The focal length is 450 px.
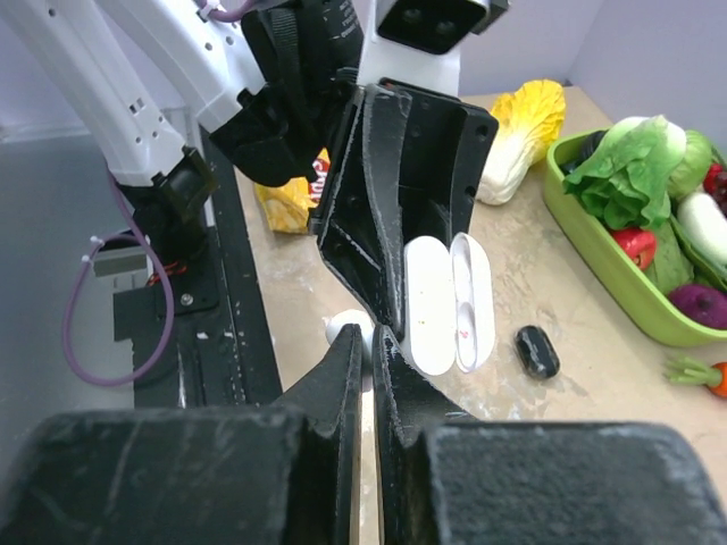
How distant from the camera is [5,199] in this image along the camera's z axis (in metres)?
0.588

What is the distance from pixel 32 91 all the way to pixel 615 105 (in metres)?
0.967

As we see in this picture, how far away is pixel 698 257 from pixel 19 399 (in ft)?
2.644

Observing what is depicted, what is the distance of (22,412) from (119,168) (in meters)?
0.263

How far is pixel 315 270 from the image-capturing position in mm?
581

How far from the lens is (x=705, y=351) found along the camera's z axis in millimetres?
564

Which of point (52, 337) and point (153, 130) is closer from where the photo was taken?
point (153, 130)

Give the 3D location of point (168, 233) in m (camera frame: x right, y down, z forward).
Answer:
(-0.225, -0.051, 0.491)

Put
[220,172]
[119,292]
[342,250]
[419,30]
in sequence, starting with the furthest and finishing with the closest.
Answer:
[220,172], [119,292], [342,250], [419,30]

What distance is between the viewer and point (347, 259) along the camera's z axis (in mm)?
249

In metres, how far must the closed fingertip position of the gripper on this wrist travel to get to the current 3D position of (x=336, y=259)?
0.108

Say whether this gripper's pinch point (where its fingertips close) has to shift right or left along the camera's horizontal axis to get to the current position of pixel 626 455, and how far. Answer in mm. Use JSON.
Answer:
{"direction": "right", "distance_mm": 19}

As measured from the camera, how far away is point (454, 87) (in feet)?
0.776

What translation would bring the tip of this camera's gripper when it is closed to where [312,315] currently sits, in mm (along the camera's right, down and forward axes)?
(-71, 25, 394)

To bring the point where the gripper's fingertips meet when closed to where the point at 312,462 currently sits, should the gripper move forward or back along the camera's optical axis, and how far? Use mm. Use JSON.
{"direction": "back", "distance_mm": 105}

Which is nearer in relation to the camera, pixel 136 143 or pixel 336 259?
pixel 336 259

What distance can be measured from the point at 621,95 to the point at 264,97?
0.763 m

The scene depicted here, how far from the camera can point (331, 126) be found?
29.4cm

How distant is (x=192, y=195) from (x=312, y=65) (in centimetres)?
24.9

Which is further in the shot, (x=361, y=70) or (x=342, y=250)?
(x=342, y=250)

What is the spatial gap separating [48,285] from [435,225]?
1.664 feet

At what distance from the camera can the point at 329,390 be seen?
0.088m

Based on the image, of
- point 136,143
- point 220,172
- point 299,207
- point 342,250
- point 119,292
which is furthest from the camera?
point 220,172

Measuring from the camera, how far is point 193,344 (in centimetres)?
50.2

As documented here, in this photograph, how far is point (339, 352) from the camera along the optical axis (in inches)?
4.42

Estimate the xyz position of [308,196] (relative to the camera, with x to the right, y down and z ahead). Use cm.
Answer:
(-9.0, -11.6, 62.9)

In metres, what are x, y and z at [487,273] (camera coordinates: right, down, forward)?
(0.052, -0.003, 0.203)
